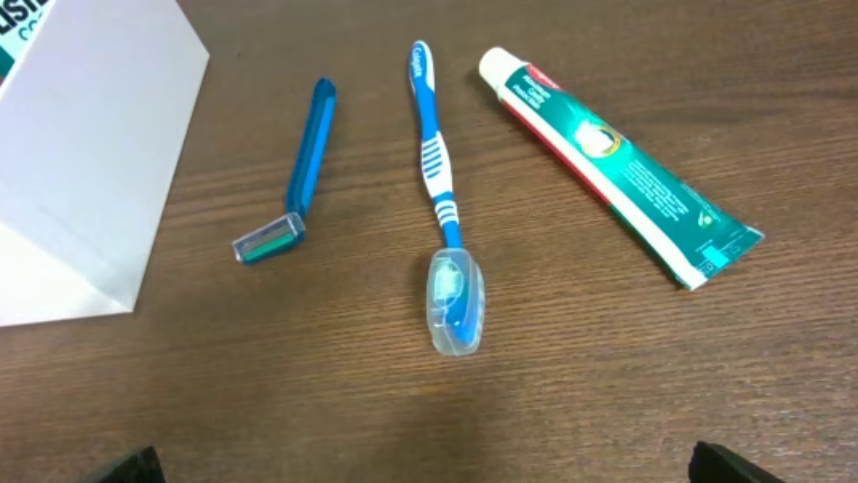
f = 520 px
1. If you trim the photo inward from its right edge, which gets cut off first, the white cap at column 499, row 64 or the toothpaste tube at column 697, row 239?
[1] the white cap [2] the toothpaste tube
[2]
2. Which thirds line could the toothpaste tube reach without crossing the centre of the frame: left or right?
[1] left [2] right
[2]
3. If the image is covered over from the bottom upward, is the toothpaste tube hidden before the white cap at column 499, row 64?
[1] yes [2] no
[1]
